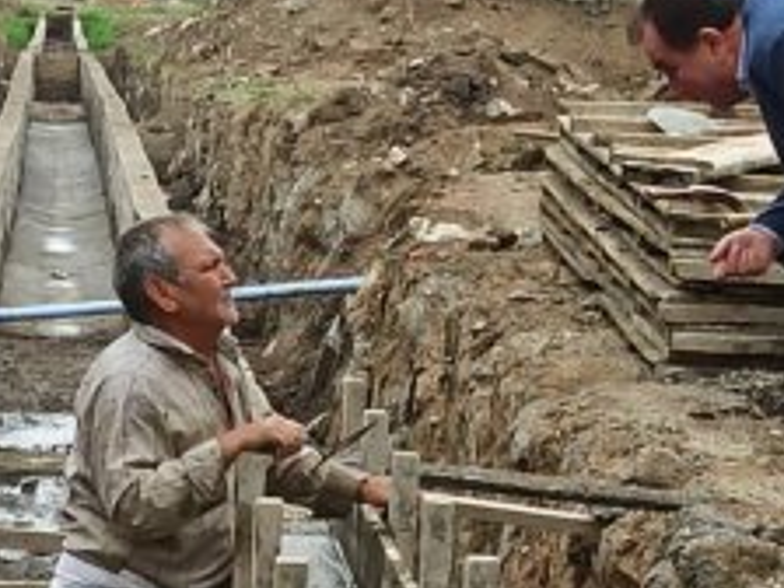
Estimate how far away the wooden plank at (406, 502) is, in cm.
704.3
